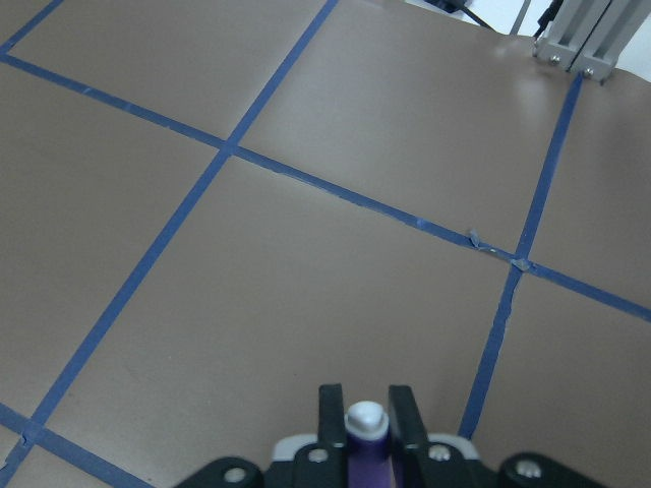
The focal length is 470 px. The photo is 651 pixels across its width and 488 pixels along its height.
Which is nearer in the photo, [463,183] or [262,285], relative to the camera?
[262,285]

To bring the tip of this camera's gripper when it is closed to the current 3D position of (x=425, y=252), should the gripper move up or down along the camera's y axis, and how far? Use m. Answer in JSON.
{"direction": "up", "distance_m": 0.051}

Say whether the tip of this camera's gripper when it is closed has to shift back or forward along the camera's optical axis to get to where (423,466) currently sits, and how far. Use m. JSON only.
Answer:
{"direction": "back", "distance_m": 0.051}

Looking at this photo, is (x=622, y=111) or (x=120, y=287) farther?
(x=622, y=111)

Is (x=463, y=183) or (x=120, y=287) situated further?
(x=463, y=183)

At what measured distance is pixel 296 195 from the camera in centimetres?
36.8

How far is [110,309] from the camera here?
0.32 meters

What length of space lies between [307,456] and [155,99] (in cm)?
37.3

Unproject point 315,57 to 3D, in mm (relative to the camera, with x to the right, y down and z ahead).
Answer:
(-13, -172, 436)

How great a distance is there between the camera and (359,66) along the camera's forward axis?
432mm

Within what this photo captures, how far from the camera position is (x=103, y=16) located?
451 millimetres

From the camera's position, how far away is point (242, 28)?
0.45m

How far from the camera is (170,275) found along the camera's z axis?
13.19 inches

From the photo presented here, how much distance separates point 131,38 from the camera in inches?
17.30

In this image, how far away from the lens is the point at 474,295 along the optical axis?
0.34 meters

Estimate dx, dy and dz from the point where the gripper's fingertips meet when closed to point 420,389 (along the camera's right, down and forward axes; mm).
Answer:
(47, 37, 145)

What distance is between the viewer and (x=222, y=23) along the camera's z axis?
45.2 cm

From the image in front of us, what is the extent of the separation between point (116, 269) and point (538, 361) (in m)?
0.30

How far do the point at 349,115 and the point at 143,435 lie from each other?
0.29m

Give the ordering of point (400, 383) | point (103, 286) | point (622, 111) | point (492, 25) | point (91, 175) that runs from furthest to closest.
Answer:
point (492, 25) → point (622, 111) → point (91, 175) → point (103, 286) → point (400, 383)

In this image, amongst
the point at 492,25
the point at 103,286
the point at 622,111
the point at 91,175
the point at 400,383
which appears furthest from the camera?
the point at 492,25

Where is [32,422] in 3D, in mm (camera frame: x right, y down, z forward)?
(-184, 111, 288)

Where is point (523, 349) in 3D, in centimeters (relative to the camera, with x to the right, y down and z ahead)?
(13.1, 7.2, 32.0)

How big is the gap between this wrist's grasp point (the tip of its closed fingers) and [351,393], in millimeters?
147

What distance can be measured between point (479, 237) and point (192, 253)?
21.4 centimetres

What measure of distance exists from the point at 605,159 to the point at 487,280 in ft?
0.53

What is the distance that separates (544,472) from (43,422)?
29.6cm
